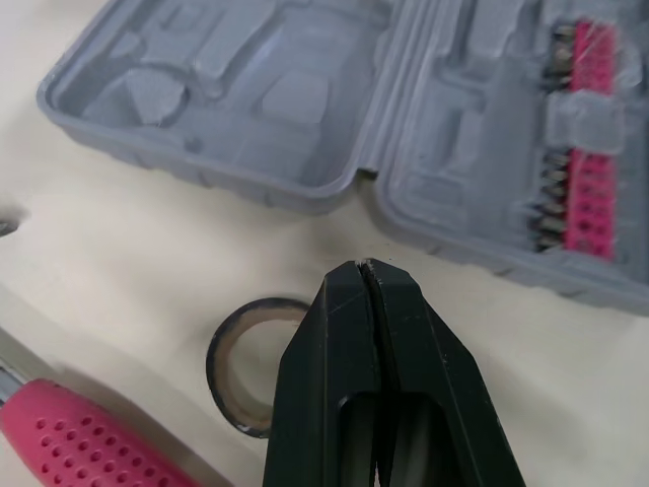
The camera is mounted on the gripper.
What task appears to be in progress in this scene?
Possibly picking up or sorting tools
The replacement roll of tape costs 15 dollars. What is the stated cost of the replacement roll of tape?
15 dollars
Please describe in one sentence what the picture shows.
A dark gripper is positioned above a pale surface holding a roll of tape, an open grey plastic case with a pink holder of metal bits, and a pink handle with small round dimples.
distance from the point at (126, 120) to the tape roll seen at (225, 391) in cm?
They're about 11.7 centimetres apart.
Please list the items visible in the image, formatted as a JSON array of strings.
["open grey plastic case", "pink bit holder with metal bits", "roll of tape", "pink dimpled handle", "dark gripper jaws", "pale surface", "small partly visible metallic object"]
